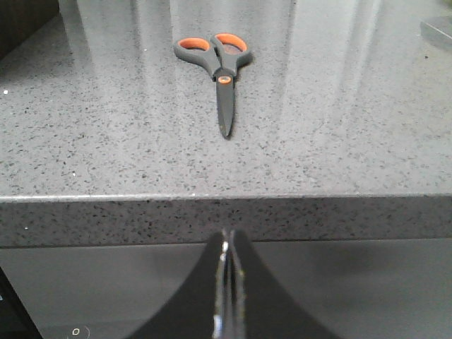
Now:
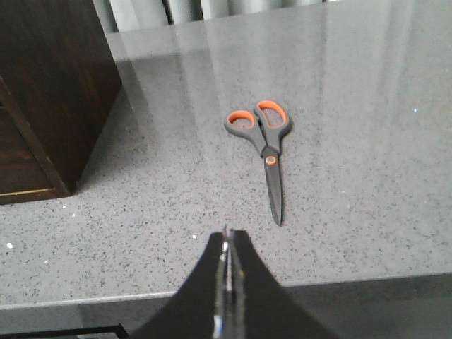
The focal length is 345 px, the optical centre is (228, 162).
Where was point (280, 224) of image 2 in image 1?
[228, 139]
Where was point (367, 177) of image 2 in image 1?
[335, 106]
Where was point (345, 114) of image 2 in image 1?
[312, 55]
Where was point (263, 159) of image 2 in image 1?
[216, 80]
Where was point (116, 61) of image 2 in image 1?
out of view
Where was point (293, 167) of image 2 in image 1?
[250, 91]
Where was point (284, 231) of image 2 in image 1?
[232, 145]
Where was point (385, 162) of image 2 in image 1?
[356, 95]
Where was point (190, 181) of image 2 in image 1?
[121, 94]
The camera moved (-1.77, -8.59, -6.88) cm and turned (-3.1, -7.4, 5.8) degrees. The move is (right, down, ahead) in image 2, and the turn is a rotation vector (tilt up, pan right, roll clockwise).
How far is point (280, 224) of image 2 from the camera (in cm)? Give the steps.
Match in image 1: (228, 139)
Lens distortion: small
Corrected for the turn = (228, 139) rotated by (3.1, 7.4, -5.8) degrees = (270, 118)
Shift in y = 118 - 224 = -106 px
Pixels from centre = 118 - 162 = -44 px
Depth = (focal length × move down - pixels from centre × move ahead) / shift = (345 × (-8.59) - (-44) × (-6.88)) / (-106) = (-2963.55 - 302.72) / (-106) = -3266.27 / (-106) = 30.8 cm
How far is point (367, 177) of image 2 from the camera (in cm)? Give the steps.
Match in image 1: (335, 106)
Lens distortion: small
Corrected for the turn = (335, 106) rotated by (3.1, 7.4, -5.8) degrees = (380, 70)
Shift in y = 70 - 177 = -107 px
Pixels from centre = 70 - 162 = -92 px
Depth = (focal length × move down - pixels from centre × move ahead) / shift = (345 × (-8.59) - (-92) × (-6.88)) / (-107) = (-2963.55 - 632.96) / (-107) = -3596.51 / (-107) = 33.6 cm
